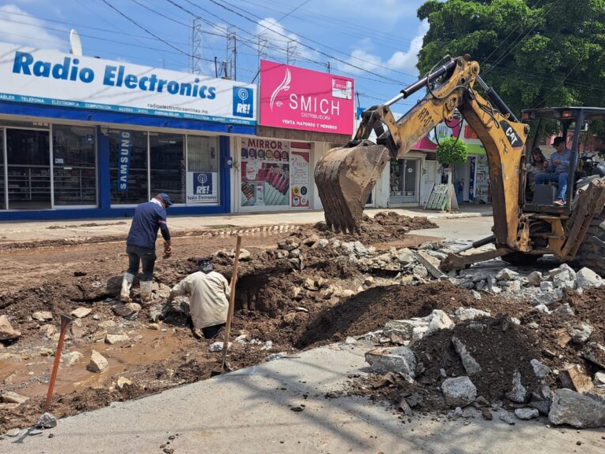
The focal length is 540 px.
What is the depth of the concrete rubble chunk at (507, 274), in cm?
800.8
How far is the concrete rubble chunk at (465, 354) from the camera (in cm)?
456.2
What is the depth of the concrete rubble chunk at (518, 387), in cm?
423.8
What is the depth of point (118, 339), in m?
7.105
